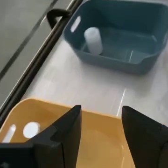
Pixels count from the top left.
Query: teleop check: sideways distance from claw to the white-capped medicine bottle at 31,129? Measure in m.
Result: left 0.104 meters
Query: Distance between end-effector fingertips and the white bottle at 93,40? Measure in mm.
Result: 255 millimeters
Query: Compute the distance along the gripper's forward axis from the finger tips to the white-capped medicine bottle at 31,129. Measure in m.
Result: 0.109 meters
